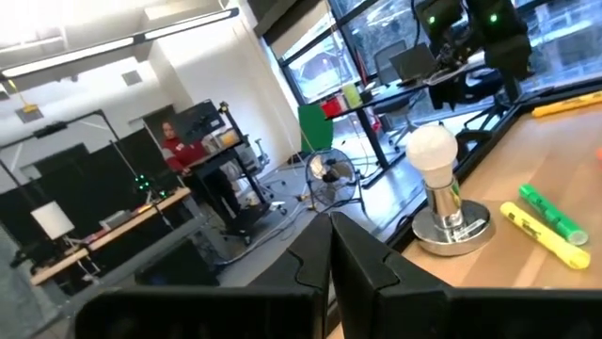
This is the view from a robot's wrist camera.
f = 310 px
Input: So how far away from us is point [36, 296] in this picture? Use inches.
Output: 111.5in
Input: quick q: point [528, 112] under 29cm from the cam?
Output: no
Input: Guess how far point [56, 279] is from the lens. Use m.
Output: 2.585m
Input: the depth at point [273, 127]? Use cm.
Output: 462.4cm
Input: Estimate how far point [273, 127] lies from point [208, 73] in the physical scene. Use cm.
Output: 117.5cm
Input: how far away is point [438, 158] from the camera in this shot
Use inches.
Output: 14.6in
